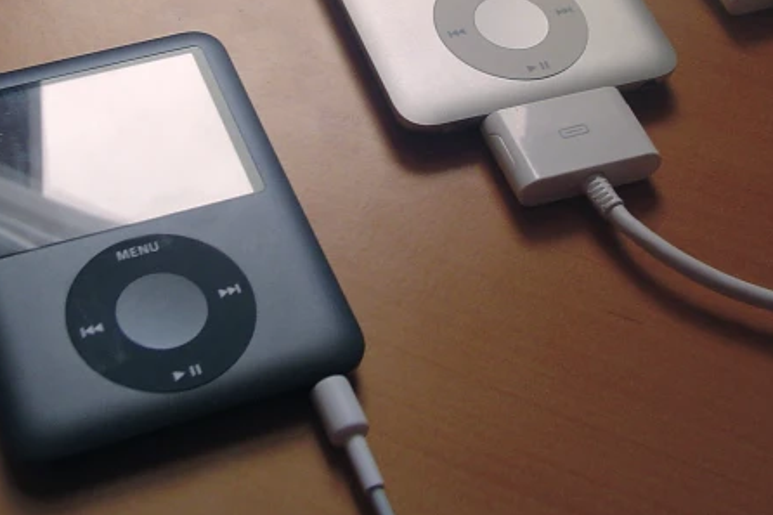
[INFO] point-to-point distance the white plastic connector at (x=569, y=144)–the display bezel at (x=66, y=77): 83 millimeters
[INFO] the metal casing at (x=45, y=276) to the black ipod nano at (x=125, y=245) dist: 13 millimeters
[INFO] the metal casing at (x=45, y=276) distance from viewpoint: 278 millimeters
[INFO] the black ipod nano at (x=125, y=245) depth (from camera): 284 millimeters
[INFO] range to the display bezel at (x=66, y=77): 304 millimeters
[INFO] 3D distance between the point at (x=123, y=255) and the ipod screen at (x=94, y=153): 21 millimeters
